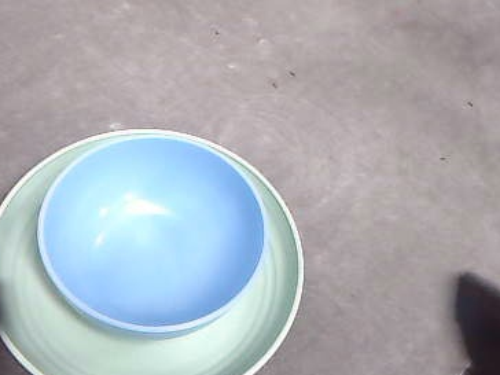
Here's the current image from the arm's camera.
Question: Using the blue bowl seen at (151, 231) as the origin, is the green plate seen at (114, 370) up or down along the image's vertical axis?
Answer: Down

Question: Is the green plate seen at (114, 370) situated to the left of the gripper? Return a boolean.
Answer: True

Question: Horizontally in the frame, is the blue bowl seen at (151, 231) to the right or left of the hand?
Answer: Left

